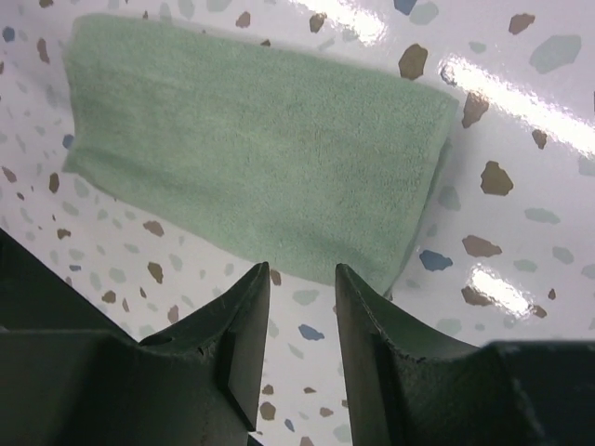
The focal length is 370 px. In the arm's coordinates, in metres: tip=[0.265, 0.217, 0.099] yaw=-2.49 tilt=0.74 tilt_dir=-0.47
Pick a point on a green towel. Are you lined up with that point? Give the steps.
Green towel: at (294, 158)
Spot straight below the gripper: (351, 230)
Error right in the picture ≈ -0.037 m
Error up in the picture ≈ 0.042 m
Picture right, in the arm's axes = (cos(yaw), sin(yaw)) = (cos(-2.49), sin(-2.49)) = (-0.795, -0.606)
Picture up, in the arm's axes = (-sin(yaw), cos(yaw)) = (0.606, -0.795)
Move = error right * picture right + error up * picture up = -0.037 * (-0.795, -0.606) + 0.042 * (0.606, -0.795) = (0.055, -0.011) m
Target = tip + move = (0.265, 0.217) + (0.055, -0.011) = (0.320, 0.206) m
Distance to move = sqrt(0.055^2 + (-0.011)^2) = 0.056 m
Lined up (within 0.02 m)? 0.056 >= 0.02, so no
